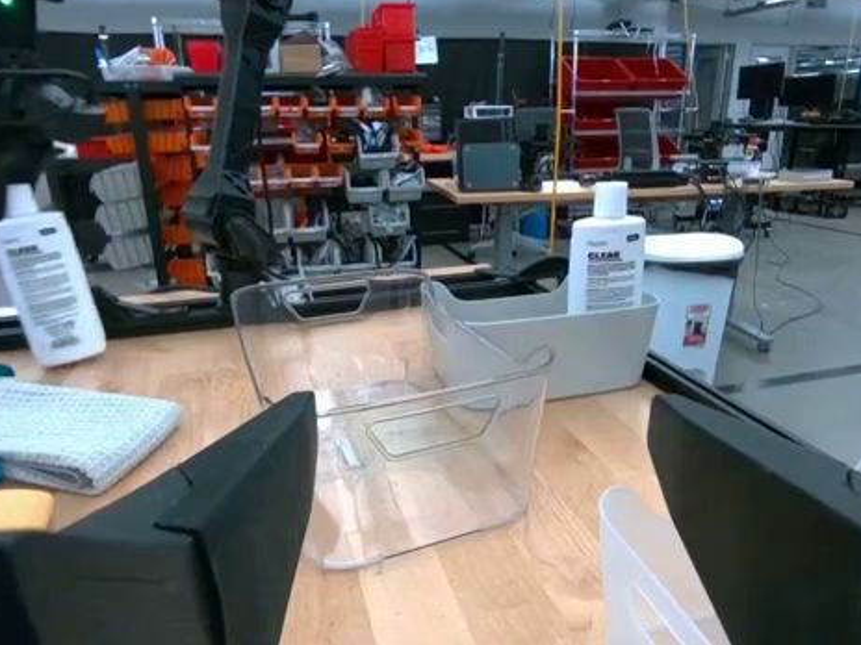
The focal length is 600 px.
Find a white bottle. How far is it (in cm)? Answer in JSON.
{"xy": [30, 238], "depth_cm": 58.0}
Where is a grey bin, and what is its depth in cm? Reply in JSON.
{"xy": [600, 341], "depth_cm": 53.1}
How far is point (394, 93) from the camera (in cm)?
278.1
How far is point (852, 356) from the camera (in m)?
2.681
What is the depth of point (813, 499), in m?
0.068
